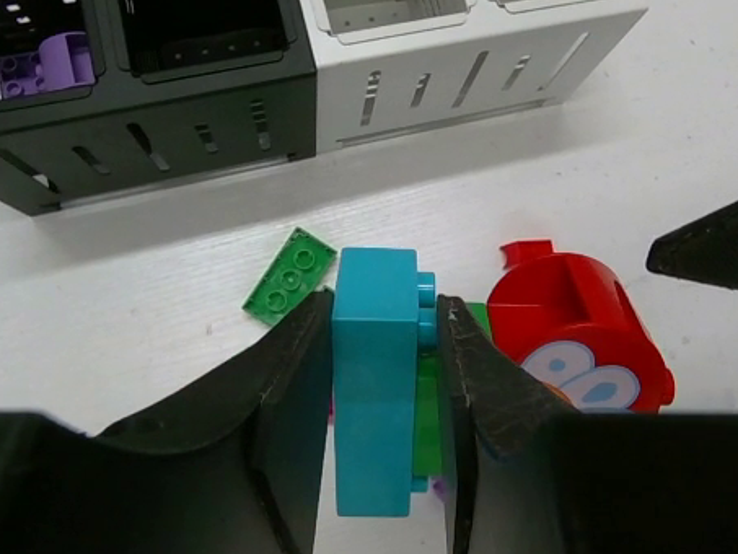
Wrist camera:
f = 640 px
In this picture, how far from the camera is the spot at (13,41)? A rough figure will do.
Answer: approximately 38 centimetres
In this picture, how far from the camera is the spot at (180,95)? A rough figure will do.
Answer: approximately 31 centimetres
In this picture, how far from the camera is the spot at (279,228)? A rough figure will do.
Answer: approximately 43 centimetres
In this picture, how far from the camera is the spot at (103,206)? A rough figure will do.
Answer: approximately 43 centimetres
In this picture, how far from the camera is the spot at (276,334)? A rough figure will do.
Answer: approximately 12 centimetres
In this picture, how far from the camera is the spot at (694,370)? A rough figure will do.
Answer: approximately 44 centimetres
